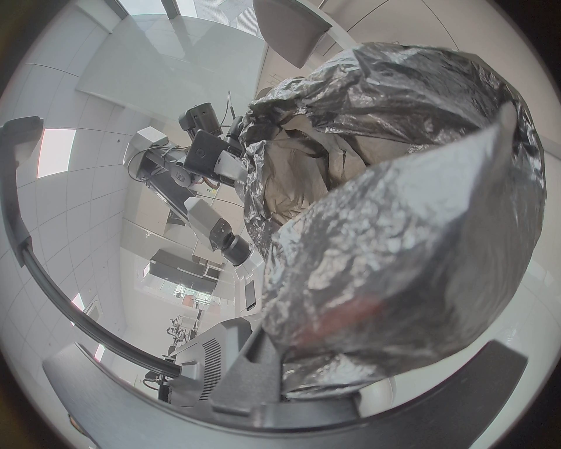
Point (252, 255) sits 43 centimeters from the camera.
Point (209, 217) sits 39 centimeters from the camera.
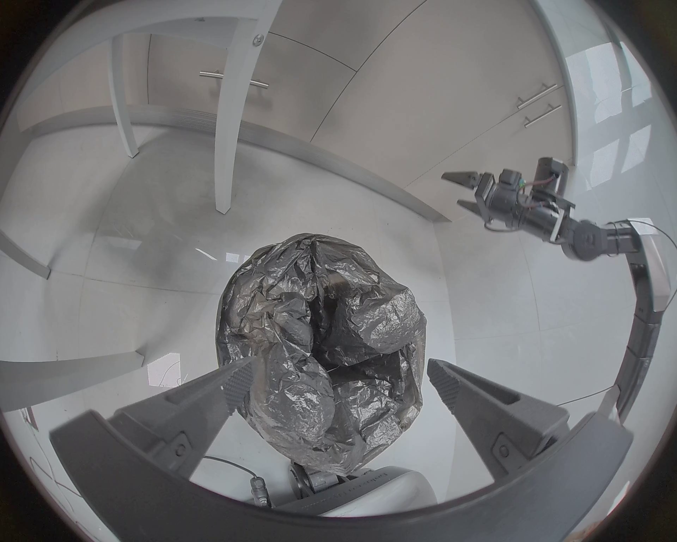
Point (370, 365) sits 24 centimeters from the camera.
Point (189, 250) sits 32 centimeters from the camera.
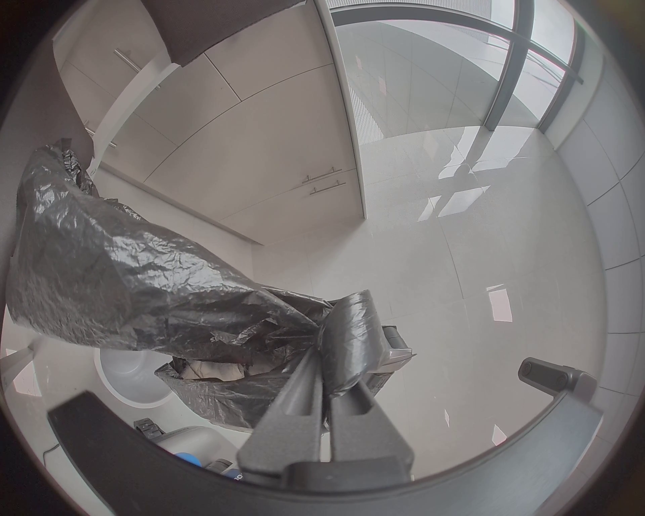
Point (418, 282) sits 82 centimeters from the camera.
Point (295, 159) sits 51 centimeters from the camera.
